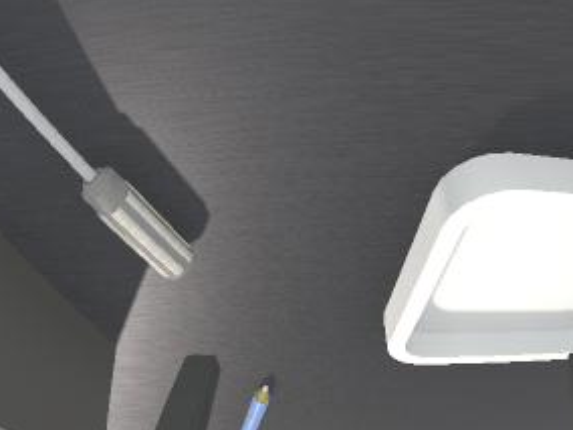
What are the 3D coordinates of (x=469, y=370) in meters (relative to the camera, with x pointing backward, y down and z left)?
(-0.273, 0.078, -0.089)

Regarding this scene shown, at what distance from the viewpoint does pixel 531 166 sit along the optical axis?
0.155 m

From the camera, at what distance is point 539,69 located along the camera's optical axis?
0.135m

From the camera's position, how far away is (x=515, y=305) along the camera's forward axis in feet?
0.718

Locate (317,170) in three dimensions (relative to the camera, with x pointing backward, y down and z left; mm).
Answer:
(-165, -13, -9)

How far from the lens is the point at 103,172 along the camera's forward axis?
6.21 inches

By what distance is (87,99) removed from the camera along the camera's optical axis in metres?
0.145

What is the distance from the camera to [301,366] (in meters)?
0.263

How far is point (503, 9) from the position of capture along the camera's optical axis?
0.400 feet

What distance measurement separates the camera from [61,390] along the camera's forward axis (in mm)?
203

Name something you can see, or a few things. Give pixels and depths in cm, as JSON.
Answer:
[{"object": "pen", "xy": [251, 424], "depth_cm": 30.3}, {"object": "screwdriver", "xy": [99, 182], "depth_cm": 15.6}, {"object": "tray", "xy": [543, 257], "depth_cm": 19.3}]
